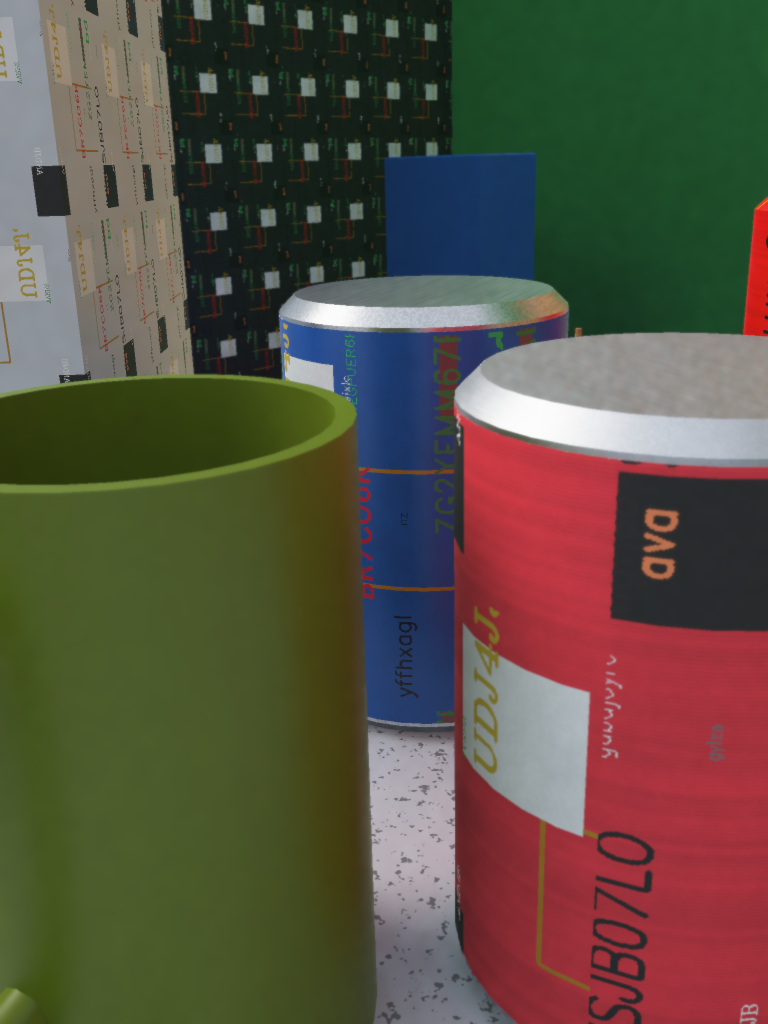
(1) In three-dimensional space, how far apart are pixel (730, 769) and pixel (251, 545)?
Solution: 7.1 cm
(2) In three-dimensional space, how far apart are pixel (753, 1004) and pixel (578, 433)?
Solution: 9.1 cm
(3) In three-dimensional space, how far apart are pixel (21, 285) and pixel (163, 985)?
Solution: 18.5 cm
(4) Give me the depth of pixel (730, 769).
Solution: 13.6 cm
